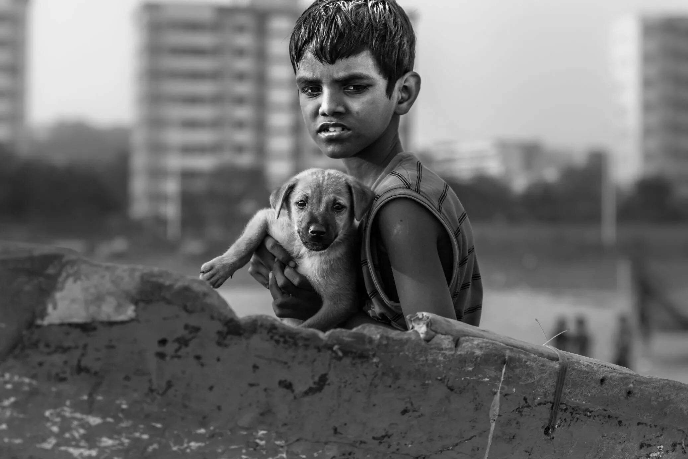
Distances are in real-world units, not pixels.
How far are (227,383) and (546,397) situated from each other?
775mm

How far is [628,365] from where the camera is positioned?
47.9 ft

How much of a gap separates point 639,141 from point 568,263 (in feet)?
97.4

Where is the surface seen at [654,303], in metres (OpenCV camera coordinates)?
(9.90, 2.35, 29.01)

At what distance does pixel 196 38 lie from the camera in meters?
65.9

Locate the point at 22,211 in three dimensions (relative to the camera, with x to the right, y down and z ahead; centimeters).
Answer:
(-1562, -87, 4434)

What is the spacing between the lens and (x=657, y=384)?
7.56ft

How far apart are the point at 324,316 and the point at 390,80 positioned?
66 cm

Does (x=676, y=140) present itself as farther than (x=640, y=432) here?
Yes

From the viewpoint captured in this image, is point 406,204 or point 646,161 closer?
point 406,204

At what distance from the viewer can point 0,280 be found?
184 centimetres

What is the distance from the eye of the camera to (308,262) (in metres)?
2.37

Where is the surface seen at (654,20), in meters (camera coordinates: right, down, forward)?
(23.73, -15.95, 69.32)

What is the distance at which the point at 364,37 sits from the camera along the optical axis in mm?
2374

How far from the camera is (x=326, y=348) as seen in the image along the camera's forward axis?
2043 mm

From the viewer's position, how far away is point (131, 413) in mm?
1927

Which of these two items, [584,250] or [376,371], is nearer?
[376,371]

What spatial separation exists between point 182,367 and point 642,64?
72504 mm

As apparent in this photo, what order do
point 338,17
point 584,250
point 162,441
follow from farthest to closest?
1. point 584,250
2. point 338,17
3. point 162,441

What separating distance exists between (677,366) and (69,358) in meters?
23.6

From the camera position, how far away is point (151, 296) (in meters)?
1.94

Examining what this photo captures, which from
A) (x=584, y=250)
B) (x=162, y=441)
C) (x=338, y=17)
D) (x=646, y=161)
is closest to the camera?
(x=162, y=441)

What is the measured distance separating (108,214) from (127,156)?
20275mm
